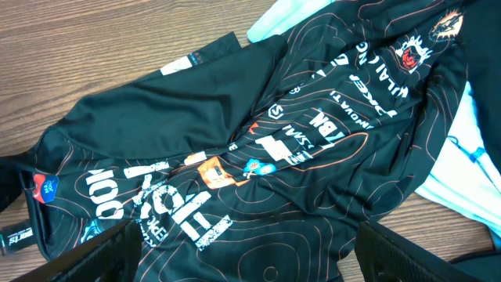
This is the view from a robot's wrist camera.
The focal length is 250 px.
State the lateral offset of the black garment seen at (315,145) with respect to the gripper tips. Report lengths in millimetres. right 73 millimetres
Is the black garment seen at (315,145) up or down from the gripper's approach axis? down
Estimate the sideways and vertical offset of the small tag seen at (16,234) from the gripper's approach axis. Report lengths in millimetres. left 275 millimetres; down 154 millimetres
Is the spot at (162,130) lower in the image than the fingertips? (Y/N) N
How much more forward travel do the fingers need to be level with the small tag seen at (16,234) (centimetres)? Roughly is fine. 15 centimetres
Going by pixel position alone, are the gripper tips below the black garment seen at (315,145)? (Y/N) Y
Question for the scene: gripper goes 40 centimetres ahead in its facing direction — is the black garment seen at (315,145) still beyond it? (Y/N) N
